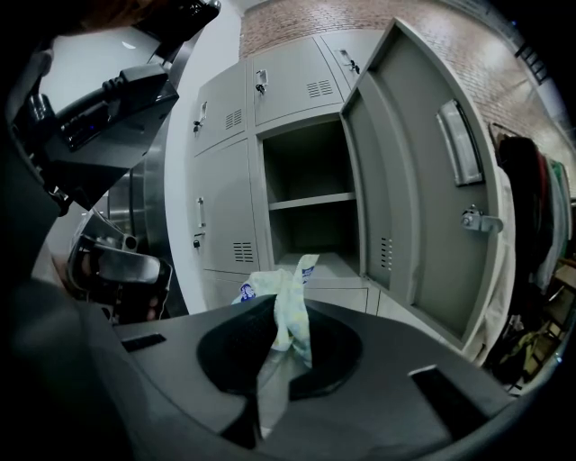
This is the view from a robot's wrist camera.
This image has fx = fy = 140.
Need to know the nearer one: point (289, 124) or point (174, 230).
point (289, 124)
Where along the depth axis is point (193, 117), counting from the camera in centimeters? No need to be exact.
44
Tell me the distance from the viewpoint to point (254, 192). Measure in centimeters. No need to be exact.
37
